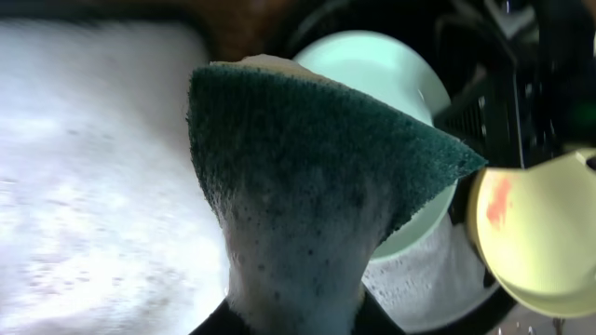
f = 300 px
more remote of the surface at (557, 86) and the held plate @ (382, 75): the held plate @ (382, 75)
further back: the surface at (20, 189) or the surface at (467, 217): the surface at (467, 217)
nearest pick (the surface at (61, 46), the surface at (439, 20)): the surface at (61, 46)
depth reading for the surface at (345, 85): 0.26 metres
